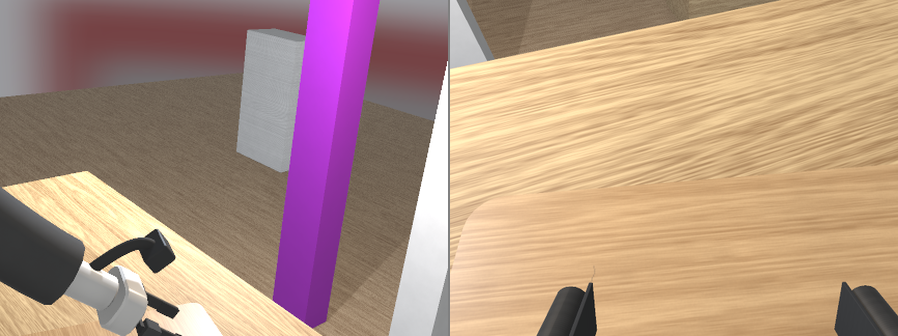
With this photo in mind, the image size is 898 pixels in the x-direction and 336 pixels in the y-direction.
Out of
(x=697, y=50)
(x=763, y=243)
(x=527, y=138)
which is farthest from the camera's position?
(x=697, y=50)

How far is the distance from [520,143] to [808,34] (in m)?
0.174

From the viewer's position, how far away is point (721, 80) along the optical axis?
0.632 ft

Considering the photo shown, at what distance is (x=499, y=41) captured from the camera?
1.759m

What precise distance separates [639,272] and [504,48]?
1878 millimetres

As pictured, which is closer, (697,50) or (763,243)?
(763,243)

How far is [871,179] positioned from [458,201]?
173 millimetres

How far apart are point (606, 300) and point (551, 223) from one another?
1.53 inches

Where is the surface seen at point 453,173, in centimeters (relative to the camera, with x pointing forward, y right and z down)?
(15.8, -9.5, 0.2)

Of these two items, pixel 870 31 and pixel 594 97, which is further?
pixel 870 31

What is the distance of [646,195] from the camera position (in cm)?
15.0

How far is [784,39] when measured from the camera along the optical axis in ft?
0.704

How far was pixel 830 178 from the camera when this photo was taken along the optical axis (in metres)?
0.154

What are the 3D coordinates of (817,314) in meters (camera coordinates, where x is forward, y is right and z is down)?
(0.121, 0.048, 0.049)

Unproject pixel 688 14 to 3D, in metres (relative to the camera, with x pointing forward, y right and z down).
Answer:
(1.684, 0.068, -0.709)

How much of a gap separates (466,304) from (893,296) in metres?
0.147

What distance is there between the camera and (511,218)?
0.144 m

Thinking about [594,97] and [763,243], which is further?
[594,97]

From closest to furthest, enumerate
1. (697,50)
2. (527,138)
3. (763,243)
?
(763,243) < (527,138) < (697,50)

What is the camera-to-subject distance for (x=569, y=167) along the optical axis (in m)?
0.159

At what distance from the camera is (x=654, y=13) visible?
1902 millimetres

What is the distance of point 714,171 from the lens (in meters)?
0.157

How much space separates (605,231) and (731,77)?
0.107 meters
